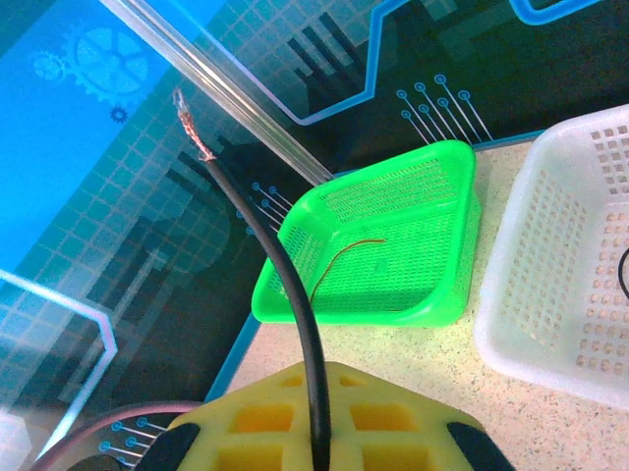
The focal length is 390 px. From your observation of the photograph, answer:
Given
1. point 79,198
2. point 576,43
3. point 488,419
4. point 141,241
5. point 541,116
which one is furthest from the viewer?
point 141,241

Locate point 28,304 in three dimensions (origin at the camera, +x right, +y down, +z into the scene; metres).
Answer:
(-0.466, 0.106, 0.616)

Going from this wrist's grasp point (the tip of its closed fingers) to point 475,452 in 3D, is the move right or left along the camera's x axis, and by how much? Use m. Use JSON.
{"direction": "right", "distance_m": 0.022}

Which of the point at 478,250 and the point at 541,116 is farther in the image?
the point at 541,116

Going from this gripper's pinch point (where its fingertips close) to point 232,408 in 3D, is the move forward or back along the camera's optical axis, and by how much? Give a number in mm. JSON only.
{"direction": "back", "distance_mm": 24}

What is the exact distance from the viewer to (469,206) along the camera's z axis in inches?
16.96

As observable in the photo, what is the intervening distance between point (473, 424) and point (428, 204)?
561 millimetres

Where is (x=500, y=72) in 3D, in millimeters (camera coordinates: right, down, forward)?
(246, -224, 509)

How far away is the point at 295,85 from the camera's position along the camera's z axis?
28.37 inches

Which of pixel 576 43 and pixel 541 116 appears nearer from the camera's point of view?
pixel 576 43

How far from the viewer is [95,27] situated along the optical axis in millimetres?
673

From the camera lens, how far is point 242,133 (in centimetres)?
84.0

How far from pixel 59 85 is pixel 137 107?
0.123m

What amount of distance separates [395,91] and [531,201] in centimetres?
33.0

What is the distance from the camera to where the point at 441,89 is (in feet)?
1.890

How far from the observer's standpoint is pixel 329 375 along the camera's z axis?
0.082m

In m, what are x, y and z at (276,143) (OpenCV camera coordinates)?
(-0.089, -0.217, 0.870)

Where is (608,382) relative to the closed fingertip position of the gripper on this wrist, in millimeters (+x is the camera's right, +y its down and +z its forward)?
(194, 61, 161)

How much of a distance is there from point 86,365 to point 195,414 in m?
0.733

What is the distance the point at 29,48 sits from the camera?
2.029 ft

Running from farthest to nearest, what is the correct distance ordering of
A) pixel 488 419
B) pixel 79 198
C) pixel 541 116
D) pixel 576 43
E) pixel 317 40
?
pixel 79 198, pixel 317 40, pixel 541 116, pixel 576 43, pixel 488 419

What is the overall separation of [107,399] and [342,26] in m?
0.738

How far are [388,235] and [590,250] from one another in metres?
0.295

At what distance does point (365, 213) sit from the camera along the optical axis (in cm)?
68.3

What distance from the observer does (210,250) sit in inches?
31.37

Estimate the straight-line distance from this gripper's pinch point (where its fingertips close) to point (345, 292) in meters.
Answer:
0.549

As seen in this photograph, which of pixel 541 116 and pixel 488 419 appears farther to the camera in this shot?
pixel 541 116
